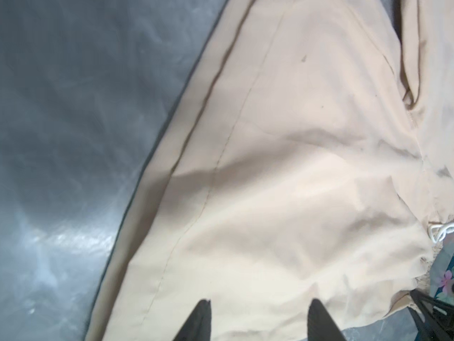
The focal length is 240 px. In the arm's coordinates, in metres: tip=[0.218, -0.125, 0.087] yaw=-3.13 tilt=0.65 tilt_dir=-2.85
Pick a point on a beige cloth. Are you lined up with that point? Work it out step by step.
Beige cloth: pixel (325, 144)
Going straight down, the gripper lands at: (188, 232)
Gap right in the image ~ 0.118 m
Gap up in the image ~ 0.043 m
Image right, in the arm's axes = (cos(yaw), sin(yaw)) = (cos(-3.13), sin(-3.13)) = (-1.000, -0.012)
Image up, in the arm's axes = (-sin(yaw), cos(yaw)) = (0.012, -1.000)
Move = gap right * image right + gap up * image up = 0.118 * (-1.000, -0.012) + 0.043 * (0.012, -1.000) = (-0.117, -0.044) m
Goal = tip + move = (0.218, -0.125) + (-0.117, -0.044) = (0.101, -0.169) m
Distance to move = sqrt((-0.117)**2 + (-0.044)**2) = 0.125 m
Lined up (within 0.02 m)? 0.125 >= 0.02, so no
